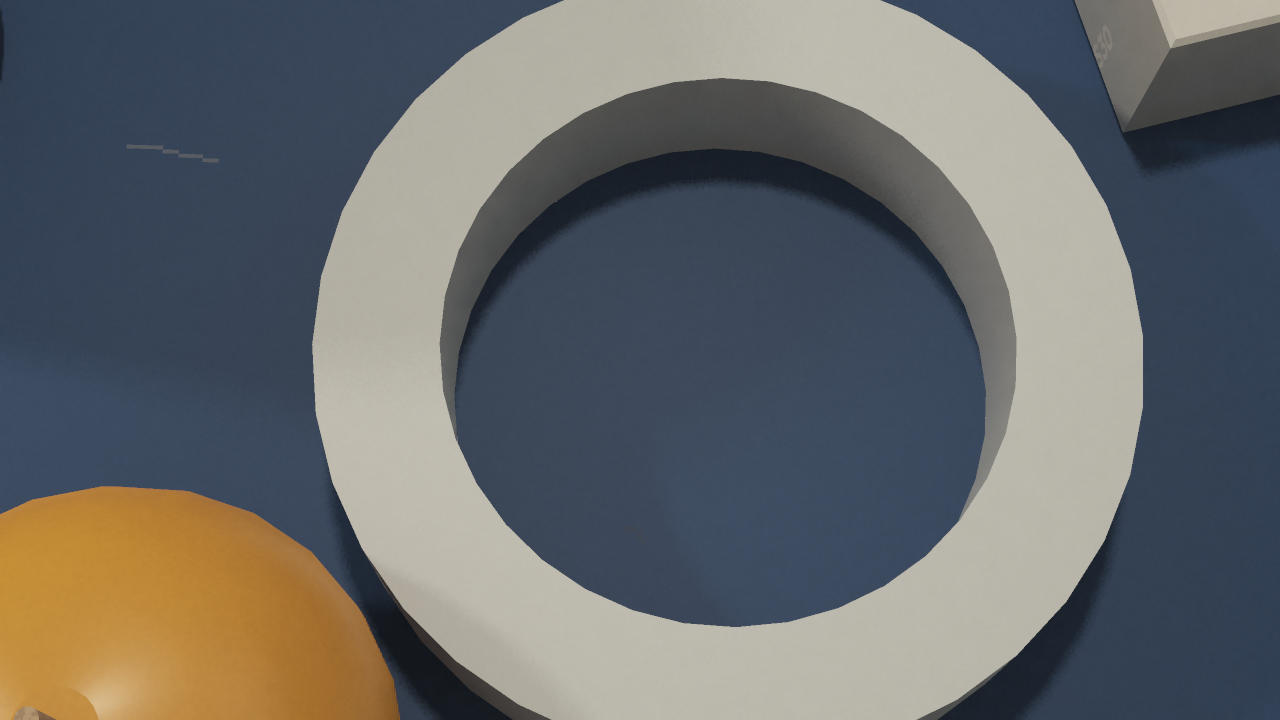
How far from the camera would you say pixel <901, 488> is? Measure in mm. Answer in JSON.
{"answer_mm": 286}
So how far is pixel <479, 569> from pixel <349, 711>? Measure in mm. Answer in JSON.
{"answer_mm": 33}
Guess how far pixel <511, 3> is from the lens. Measure in mm. Answer in JSON.
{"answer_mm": 309}
Looking at this photo, what's the depth of pixel <348, 459>? Measure in mm. Answer in JSON.
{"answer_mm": 262}
Which has the larger distance to the camera, pixel <416, 183> or pixel <349, 711>? Answer in JSON.
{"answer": "pixel <416, 183>"}
From the camera, how far is pixel <479, 569>? Measure in mm. Answer in JSON.
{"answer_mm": 258}
How far back from the lens is pixel <1209, 503>? Measure in mm. Answer in JSON.
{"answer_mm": 286}
